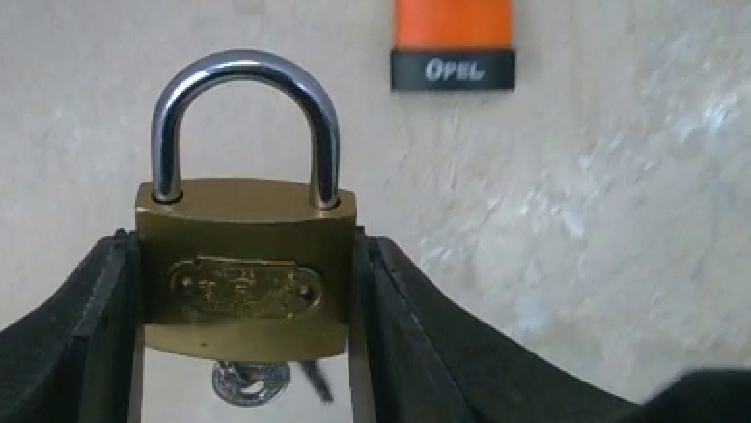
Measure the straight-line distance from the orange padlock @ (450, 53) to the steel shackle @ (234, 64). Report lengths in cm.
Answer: About 19.1 cm
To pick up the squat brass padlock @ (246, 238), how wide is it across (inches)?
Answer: About 1.4 in
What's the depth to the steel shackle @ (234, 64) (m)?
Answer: About 0.130 m
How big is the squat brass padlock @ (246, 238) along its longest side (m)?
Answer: About 0.053 m
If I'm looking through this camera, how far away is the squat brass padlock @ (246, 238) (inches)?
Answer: About 5.3 in
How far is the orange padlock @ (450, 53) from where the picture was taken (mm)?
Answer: About 307 mm
